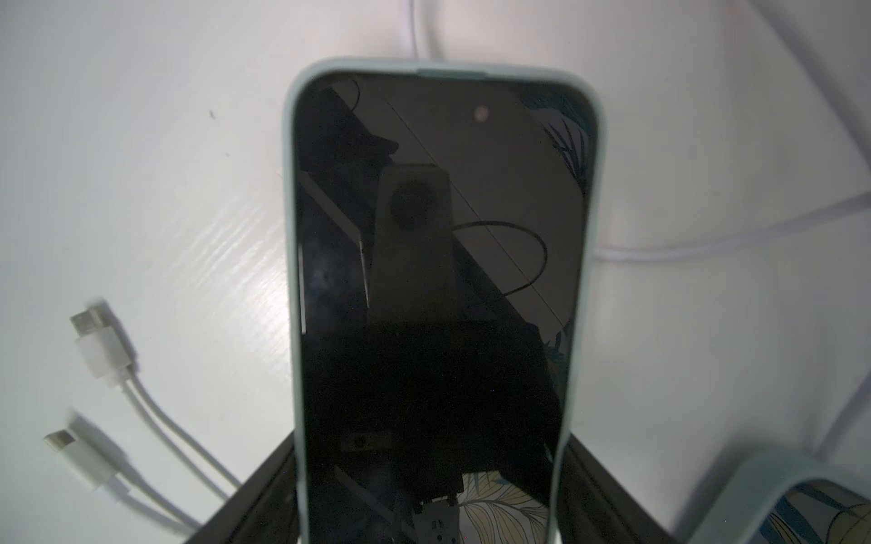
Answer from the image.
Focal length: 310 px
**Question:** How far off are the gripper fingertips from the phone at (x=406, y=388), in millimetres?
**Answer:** 26 millimetres in a straight line.

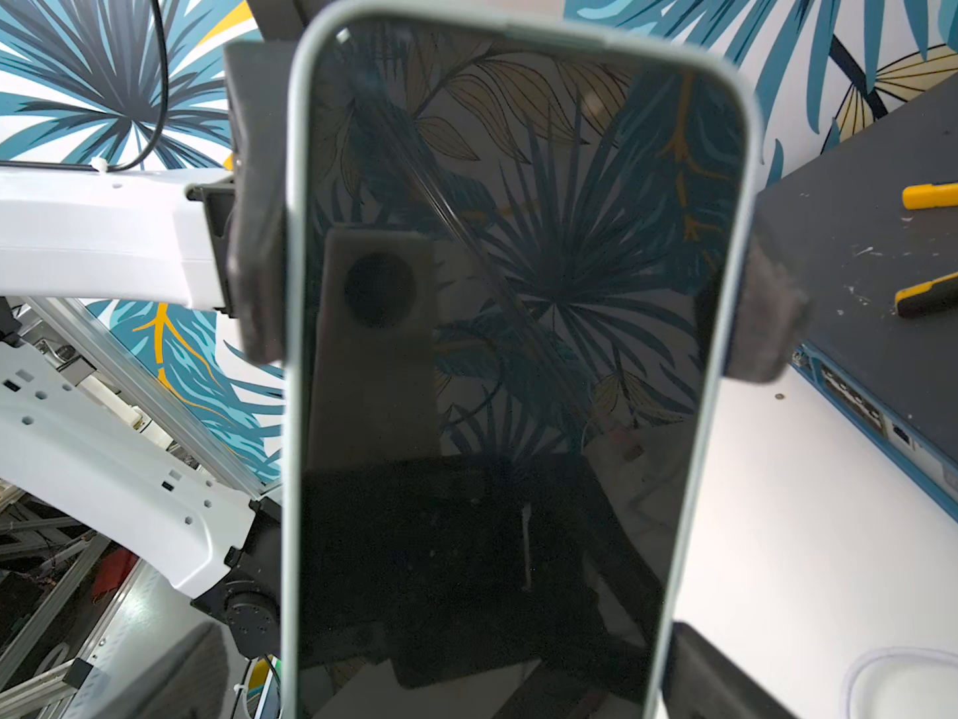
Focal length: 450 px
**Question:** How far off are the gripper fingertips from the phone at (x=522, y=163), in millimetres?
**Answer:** 88 millimetres in a straight line.

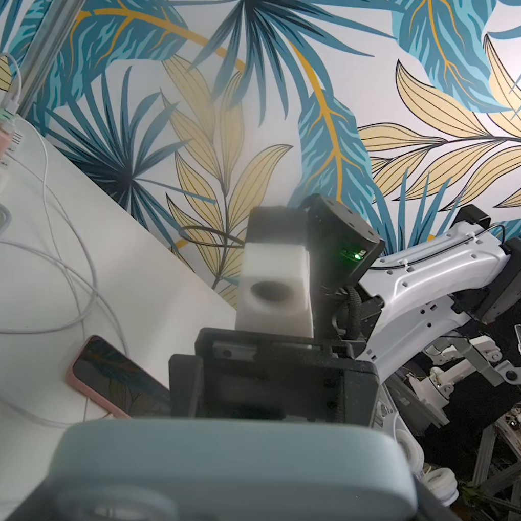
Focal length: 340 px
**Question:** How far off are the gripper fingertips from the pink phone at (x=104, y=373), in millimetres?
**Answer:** 350 millimetres in a straight line.

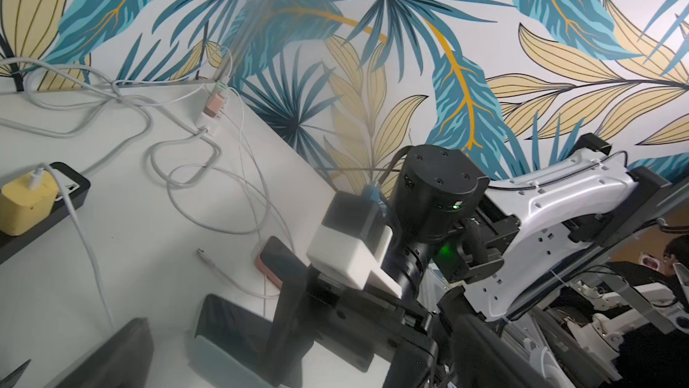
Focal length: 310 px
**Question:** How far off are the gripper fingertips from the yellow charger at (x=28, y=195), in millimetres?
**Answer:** 305 millimetres in a straight line.

